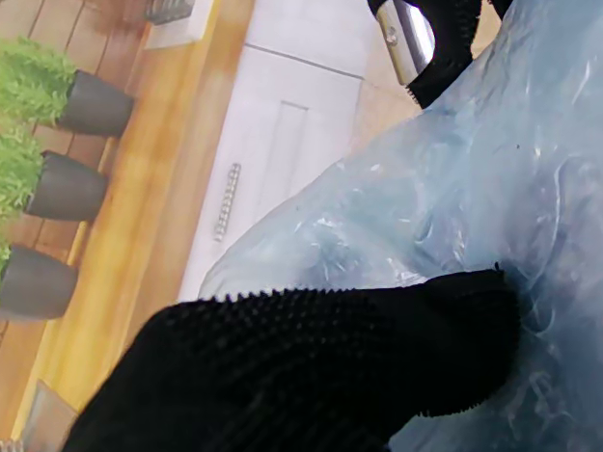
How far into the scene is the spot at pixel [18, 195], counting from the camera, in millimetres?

464 mm

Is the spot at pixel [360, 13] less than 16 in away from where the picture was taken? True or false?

false

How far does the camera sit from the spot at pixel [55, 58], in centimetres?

49.9 cm

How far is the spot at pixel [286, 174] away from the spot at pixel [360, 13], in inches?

8.2 in

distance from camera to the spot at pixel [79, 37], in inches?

20.1 in

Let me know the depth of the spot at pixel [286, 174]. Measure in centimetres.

54.0 cm

